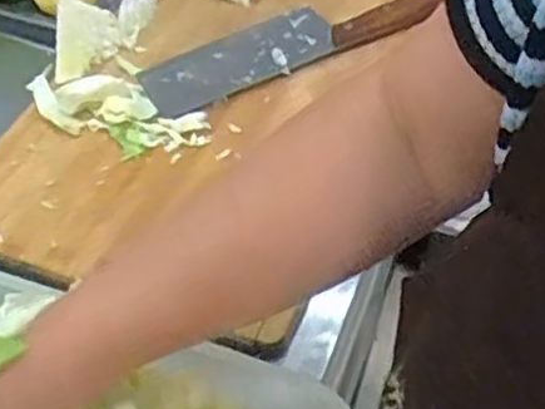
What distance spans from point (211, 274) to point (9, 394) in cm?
10.0

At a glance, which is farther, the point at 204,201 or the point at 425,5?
the point at 425,5

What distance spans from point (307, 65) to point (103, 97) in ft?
0.629

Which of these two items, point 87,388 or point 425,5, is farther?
point 425,5

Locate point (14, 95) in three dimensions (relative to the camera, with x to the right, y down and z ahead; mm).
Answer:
(-258, -109, 813)

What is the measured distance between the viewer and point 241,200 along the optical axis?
0.386 meters

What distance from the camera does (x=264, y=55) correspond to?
77.2cm

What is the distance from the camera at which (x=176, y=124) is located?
0.725 metres

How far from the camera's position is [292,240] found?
0.387 meters

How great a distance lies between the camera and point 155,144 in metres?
0.718

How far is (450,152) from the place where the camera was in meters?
0.385

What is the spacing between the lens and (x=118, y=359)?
373 mm

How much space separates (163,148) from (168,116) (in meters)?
0.036

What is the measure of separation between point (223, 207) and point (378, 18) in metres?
0.439

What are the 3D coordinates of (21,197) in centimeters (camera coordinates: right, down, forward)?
(-21.1, -0.6, 68.9)

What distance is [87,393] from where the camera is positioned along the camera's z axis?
0.367m

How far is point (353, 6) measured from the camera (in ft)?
2.773

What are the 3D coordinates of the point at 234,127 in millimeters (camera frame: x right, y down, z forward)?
(-33, -69, 714)

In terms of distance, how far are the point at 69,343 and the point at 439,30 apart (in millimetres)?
224

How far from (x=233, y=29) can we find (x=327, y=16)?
100mm

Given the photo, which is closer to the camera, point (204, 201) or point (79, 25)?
point (204, 201)
